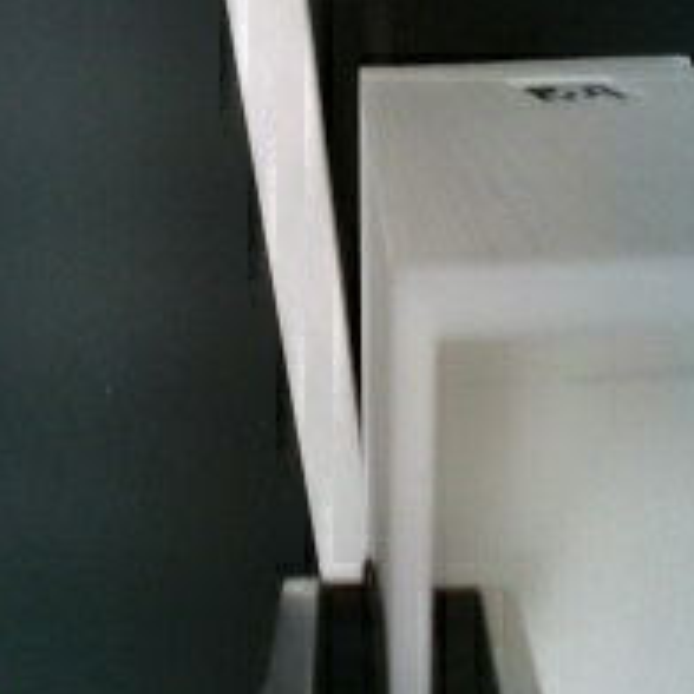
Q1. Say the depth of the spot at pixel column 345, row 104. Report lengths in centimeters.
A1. 18.7 cm

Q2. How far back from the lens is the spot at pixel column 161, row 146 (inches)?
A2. 7.5 in

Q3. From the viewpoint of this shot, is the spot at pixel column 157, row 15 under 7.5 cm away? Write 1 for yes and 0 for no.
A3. 0

